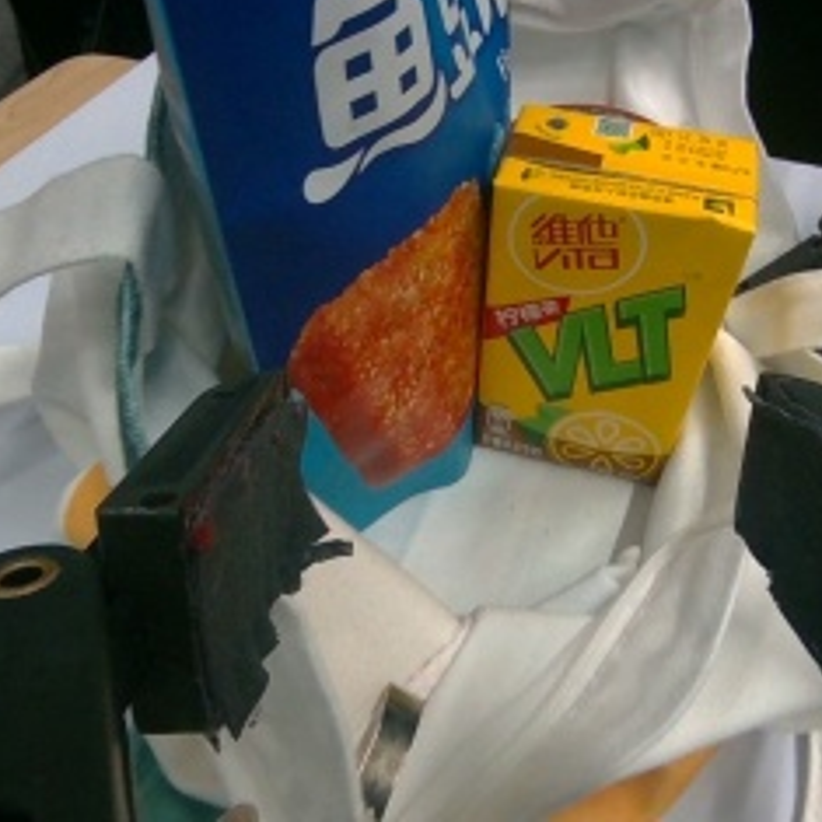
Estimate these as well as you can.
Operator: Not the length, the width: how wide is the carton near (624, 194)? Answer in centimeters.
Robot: 6.1 cm
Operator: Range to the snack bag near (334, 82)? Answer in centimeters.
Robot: 13.5 cm
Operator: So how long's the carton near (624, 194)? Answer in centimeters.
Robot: 10.8 cm
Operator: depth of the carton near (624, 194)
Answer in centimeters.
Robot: 18.1 cm
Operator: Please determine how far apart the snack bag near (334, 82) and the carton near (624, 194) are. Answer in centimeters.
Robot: 7.8 cm
